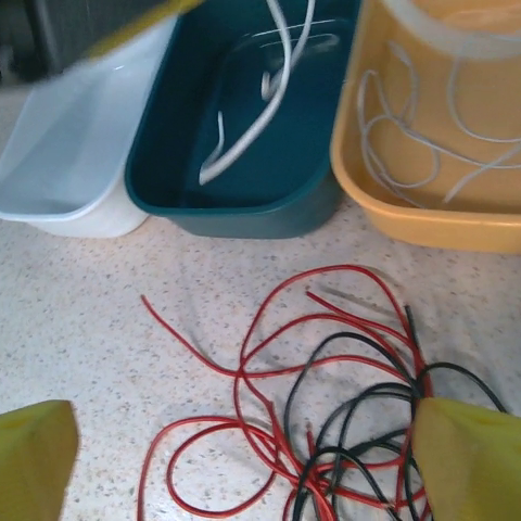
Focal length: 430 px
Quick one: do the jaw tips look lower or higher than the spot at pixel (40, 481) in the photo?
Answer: higher
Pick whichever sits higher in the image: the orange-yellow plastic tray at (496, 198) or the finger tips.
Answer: the orange-yellow plastic tray at (496, 198)
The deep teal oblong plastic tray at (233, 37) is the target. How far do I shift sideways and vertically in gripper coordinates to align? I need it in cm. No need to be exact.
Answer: left 1 centimetre, up 9 centimetres
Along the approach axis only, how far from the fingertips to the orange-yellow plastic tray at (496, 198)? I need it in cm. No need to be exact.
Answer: 19 centimetres
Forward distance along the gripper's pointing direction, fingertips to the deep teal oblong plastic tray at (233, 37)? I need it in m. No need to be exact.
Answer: 0.39 metres
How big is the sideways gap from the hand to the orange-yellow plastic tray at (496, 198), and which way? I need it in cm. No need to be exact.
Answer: right 16 centimetres
